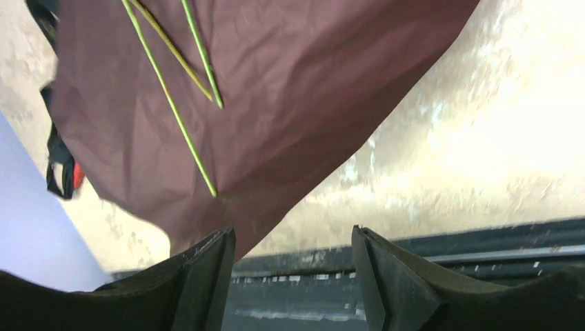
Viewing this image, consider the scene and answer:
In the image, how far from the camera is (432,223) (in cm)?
29.7

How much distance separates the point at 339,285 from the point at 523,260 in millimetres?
199

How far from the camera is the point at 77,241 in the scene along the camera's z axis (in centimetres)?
71.8

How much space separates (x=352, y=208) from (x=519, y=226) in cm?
15.3

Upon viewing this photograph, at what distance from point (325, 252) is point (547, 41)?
0.958ft

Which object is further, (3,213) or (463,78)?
(3,213)

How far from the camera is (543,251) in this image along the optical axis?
260mm

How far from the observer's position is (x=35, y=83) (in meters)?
0.555

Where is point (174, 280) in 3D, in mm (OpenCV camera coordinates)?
(-34, 30, 81)

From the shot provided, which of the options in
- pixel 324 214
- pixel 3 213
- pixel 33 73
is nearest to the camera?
pixel 324 214

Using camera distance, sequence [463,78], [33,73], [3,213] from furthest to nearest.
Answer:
[3,213], [33,73], [463,78]

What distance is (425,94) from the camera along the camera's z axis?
0.258m

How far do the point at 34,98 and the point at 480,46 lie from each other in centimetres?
74.0

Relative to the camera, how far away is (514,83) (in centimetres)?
22.7

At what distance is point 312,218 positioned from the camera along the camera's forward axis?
363 mm

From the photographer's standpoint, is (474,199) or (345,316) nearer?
(474,199)

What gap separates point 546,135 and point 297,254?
0.291m

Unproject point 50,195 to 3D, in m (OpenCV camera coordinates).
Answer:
(-0.583, 0.062, 0.696)

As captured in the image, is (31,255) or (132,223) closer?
(132,223)

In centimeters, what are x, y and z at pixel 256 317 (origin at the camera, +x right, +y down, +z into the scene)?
(-6.6, 23.7, 47.5)

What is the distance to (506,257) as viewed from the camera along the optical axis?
274 millimetres

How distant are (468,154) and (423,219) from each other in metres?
0.079

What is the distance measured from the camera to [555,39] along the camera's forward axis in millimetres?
207
